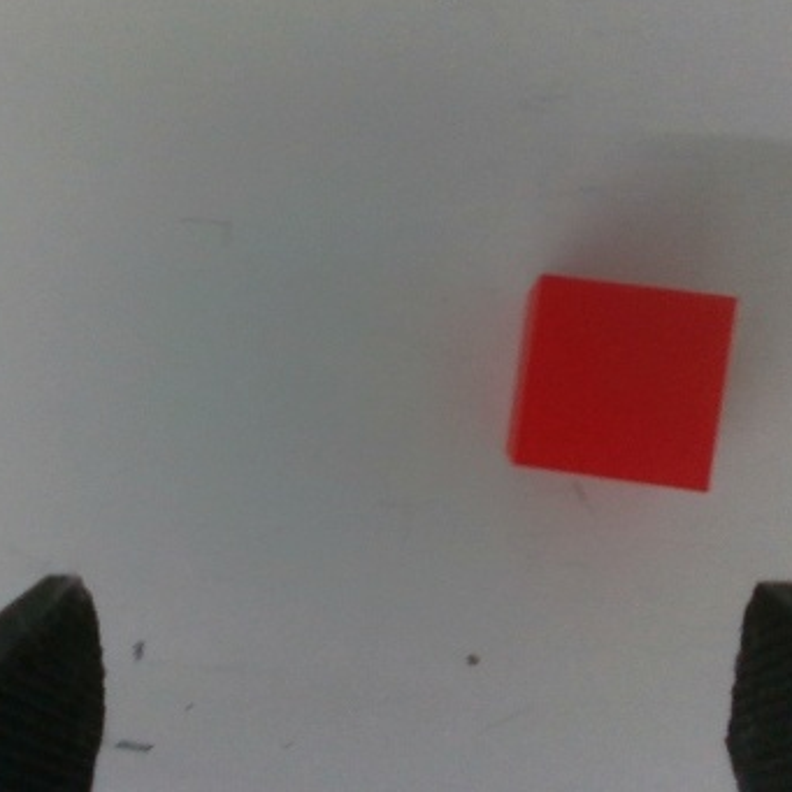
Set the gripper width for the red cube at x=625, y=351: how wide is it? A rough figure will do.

Best guess: 5 cm.

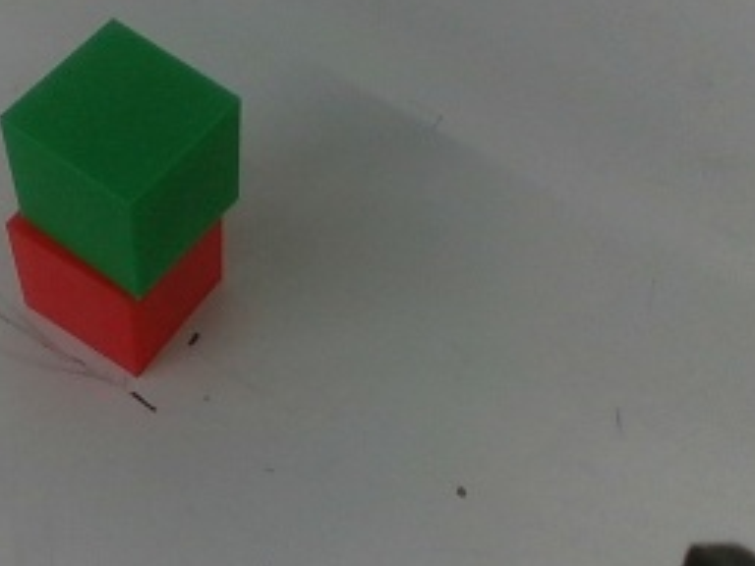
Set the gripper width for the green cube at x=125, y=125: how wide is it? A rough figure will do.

Best guess: 7 cm.

